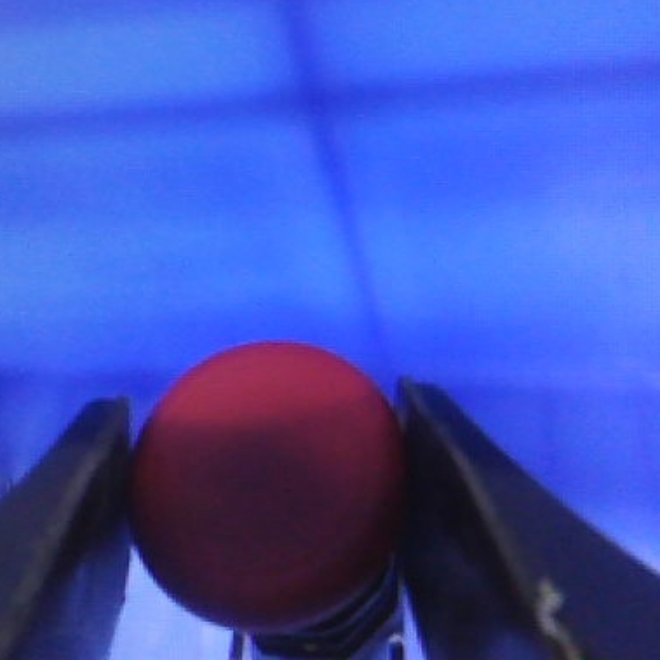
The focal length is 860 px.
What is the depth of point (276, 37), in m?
0.111
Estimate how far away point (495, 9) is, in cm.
10.5
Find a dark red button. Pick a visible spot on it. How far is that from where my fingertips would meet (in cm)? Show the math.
Where the fingertips would meet: pixel (269, 457), depth ≈ 11.7 cm
Dark red button: pixel (269, 478), depth ≈ 10.0 cm
Forward = object depth − fingertip depth = 10.0 − 11.7 = -1.7 cm
Right of the fingertips ≈ 0.0 cm
Down from the fingertips ≈ -0.2 cm
Straight-line distance = √(forward² + right² + down²) = √((-1.7)² + 0.0² + (-0.2)²) = 1.7 cm
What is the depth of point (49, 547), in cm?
7.8
